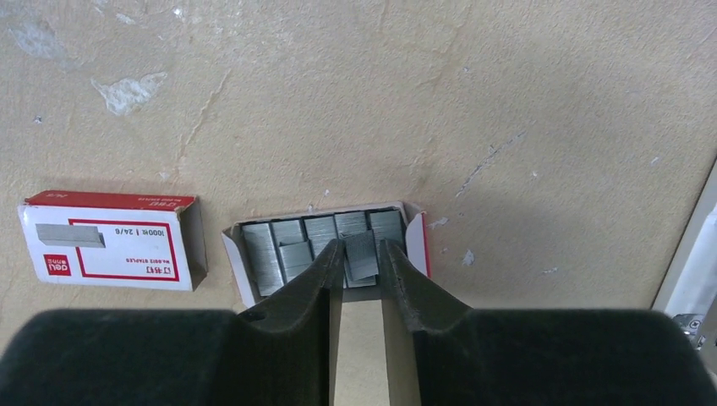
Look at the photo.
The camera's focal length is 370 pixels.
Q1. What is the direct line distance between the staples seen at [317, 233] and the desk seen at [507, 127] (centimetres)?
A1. 8.6

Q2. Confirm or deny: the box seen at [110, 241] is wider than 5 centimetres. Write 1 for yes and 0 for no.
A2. 0

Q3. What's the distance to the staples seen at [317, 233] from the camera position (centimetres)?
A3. 15.3

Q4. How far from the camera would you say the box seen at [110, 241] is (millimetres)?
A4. 150

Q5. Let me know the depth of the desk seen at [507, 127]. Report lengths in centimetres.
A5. 14.1

